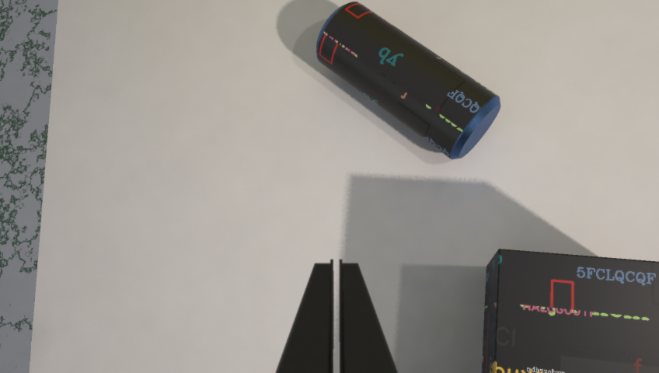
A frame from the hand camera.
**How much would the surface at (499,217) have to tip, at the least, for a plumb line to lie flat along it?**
90°

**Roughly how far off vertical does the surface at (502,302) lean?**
89°

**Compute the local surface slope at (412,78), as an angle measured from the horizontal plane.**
10°

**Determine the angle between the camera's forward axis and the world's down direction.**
18°

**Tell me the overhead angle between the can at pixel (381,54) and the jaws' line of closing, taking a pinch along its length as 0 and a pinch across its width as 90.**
42°

